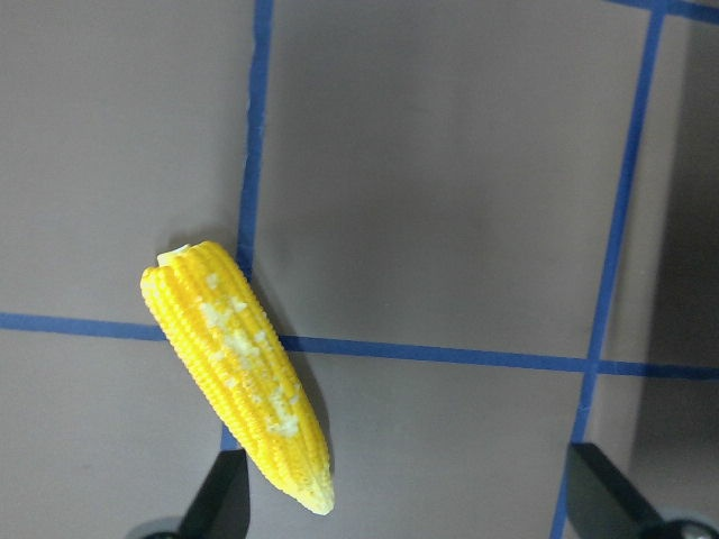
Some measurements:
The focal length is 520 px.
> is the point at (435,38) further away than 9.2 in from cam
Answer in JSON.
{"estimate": true}
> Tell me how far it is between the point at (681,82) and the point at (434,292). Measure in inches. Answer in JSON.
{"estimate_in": 8.4}
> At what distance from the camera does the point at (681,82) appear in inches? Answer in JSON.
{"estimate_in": 13.4}
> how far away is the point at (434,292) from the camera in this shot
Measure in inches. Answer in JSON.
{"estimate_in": 13.4}
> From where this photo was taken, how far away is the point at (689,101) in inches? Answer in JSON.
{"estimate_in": 13.5}
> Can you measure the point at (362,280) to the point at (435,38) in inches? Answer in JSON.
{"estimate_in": 6.0}
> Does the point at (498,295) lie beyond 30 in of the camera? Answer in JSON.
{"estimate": false}
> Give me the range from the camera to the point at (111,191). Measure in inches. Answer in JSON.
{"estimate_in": 11.7}
